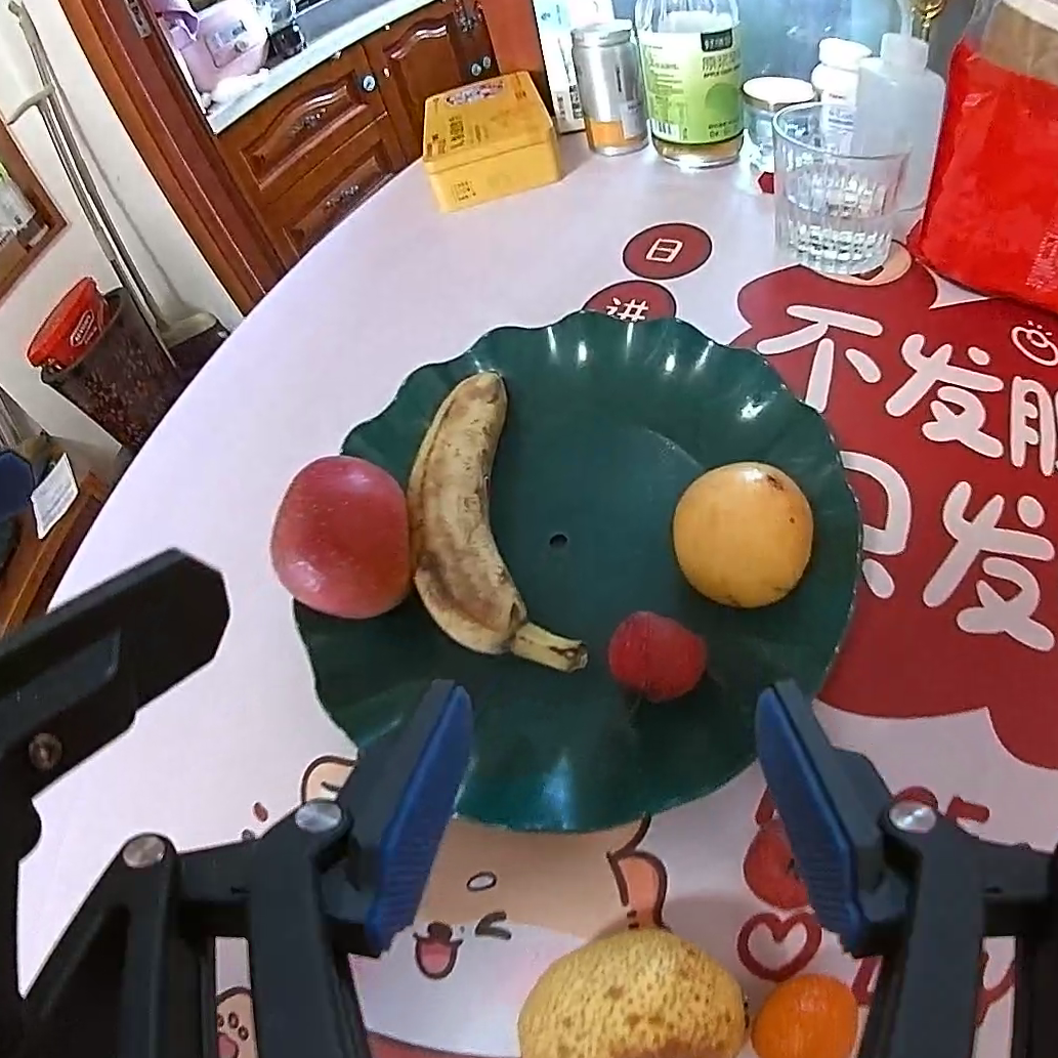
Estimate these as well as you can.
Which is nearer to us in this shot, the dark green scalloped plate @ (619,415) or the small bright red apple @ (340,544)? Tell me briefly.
The nearer one is the small bright red apple.

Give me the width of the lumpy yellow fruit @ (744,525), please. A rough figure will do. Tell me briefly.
I'd say 51 mm.

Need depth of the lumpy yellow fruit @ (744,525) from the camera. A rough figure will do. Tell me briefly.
Approximately 213 mm.

